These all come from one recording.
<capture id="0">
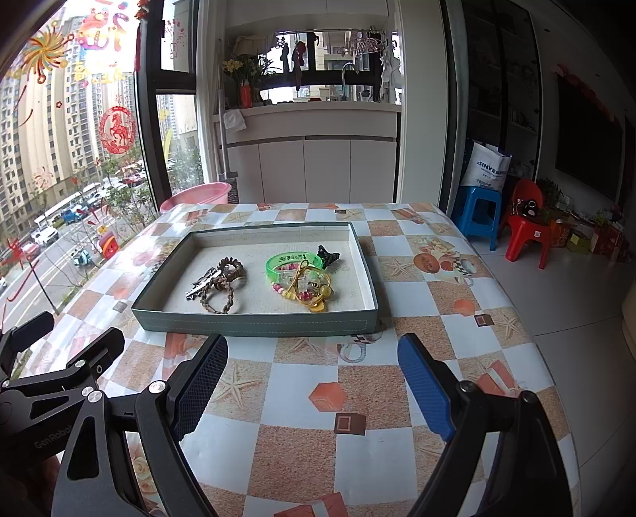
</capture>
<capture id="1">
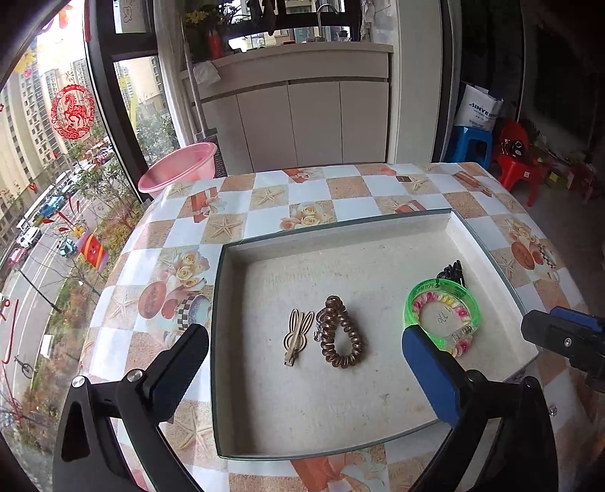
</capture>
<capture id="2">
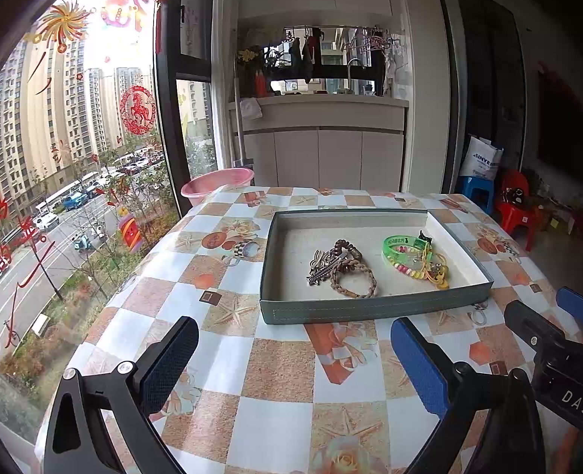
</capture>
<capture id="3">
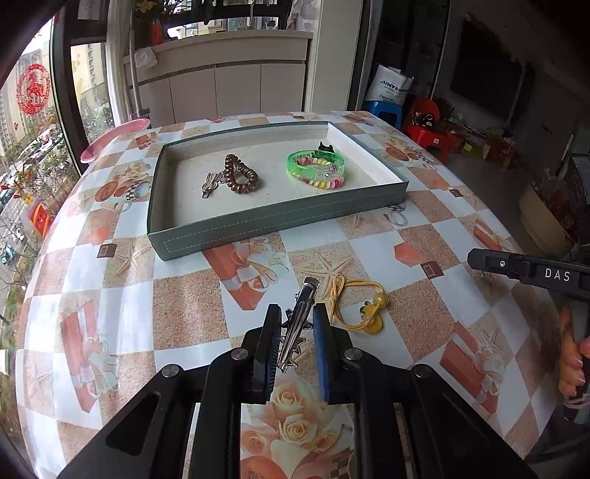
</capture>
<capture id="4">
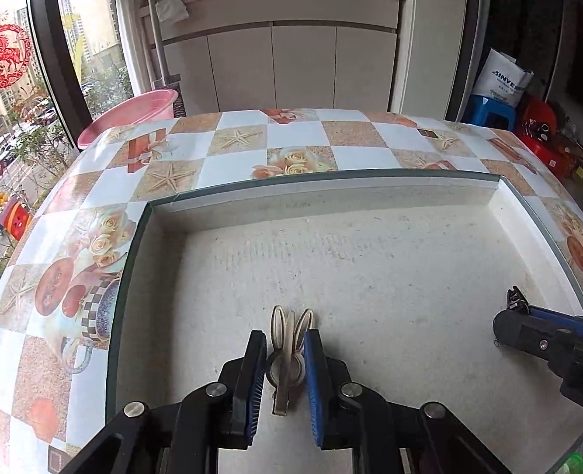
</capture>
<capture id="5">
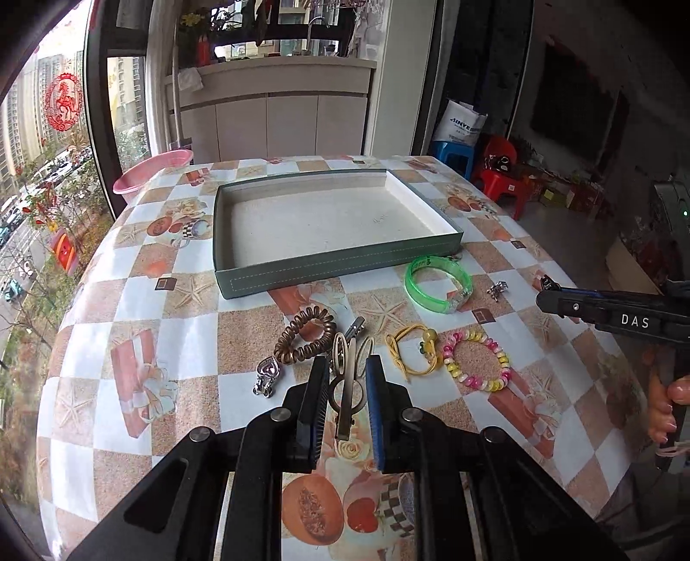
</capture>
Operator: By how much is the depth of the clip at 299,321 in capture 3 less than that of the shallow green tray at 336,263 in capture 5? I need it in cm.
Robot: 14.3 centimeters
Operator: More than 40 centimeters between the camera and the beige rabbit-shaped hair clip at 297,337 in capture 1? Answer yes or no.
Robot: No
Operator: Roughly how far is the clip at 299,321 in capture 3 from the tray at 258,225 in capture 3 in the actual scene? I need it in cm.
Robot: Approximately 10.9 centimeters
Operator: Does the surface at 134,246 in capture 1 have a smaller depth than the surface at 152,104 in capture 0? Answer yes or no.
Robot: Yes
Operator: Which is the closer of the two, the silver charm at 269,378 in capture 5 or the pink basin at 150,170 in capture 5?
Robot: The silver charm
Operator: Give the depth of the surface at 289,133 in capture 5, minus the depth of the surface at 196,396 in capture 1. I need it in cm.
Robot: 113.3 centimeters
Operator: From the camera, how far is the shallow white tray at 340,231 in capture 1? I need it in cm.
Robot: Approximately 25.5 centimeters
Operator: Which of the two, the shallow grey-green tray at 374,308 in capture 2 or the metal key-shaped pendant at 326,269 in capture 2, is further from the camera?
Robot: The metal key-shaped pendant
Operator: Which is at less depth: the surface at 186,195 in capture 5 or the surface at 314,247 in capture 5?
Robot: The surface at 314,247 in capture 5
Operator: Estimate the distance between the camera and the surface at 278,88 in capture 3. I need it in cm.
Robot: Approximately 119.6 centimeters
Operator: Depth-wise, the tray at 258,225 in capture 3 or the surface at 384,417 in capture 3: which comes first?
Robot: The surface at 384,417 in capture 3
